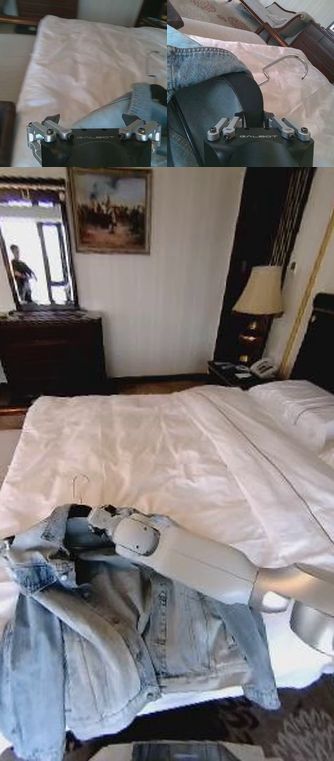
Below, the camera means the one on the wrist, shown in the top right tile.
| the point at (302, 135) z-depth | 0.4 ft |
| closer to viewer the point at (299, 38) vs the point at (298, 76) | the point at (298, 76) |
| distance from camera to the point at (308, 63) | 4.2 ft |
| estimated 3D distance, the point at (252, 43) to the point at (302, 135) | 4.1 ft |
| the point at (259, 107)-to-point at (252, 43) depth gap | 3.6 ft |
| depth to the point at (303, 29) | 9.2 ft |
